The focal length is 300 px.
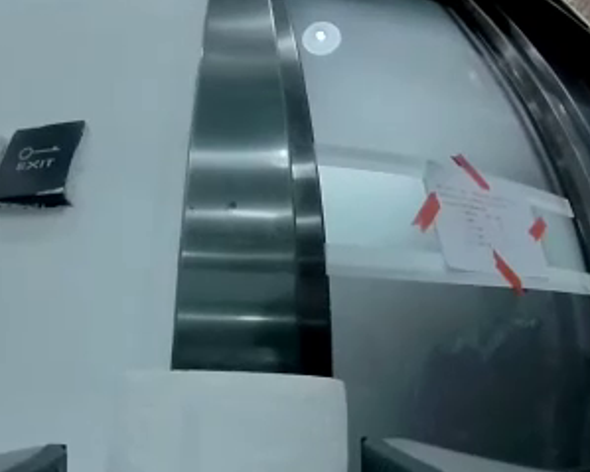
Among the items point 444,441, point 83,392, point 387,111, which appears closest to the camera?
point 83,392

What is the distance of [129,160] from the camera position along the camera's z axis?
0.241 m

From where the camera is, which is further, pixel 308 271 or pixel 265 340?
pixel 308 271

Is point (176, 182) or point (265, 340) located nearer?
point (265, 340)

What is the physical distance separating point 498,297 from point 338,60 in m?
0.598

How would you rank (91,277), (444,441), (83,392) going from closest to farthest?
(83,392)
(91,277)
(444,441)

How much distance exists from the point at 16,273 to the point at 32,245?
28mm

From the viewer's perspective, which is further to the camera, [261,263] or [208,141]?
[208,141]

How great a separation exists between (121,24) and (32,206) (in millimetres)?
289

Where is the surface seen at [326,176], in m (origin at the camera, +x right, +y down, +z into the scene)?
(0.054, -0.100, 0.520)

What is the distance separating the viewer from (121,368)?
0.171 meters

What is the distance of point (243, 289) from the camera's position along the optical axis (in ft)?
0.560

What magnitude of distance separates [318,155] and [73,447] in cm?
53.0

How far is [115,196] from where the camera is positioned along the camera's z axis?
22.5 centimetres

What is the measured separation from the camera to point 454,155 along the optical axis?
63.2 cm

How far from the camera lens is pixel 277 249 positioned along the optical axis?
18.7 cm

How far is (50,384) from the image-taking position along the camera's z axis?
0.496 ft

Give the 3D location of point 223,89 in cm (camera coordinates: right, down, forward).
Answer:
(-5.5, -12.6, 24.3)

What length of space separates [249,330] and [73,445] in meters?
0.159

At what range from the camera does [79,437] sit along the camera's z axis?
5.58 inches

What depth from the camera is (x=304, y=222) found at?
20.1 cm

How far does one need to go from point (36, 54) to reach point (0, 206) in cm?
24.4

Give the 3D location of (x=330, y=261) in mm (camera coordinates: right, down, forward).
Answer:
(53, 37, 452)
